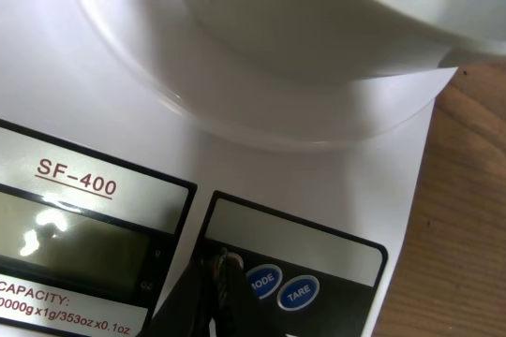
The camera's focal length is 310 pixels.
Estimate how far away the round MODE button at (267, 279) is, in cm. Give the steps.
Physical size ≈ 1.0 cm
Endpoints: (259, 266), (274, 291)
Size in pixels = sqrt((274 - 259)^2 + (291 - 266)^2) = 29 px
Distance from the camera = focal length * physical size / size in pixels = 310 * 1.0 / 29 = 10.7 cm
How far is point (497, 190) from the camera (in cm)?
14.7
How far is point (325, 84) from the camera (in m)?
0.094
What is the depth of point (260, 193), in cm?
9.9
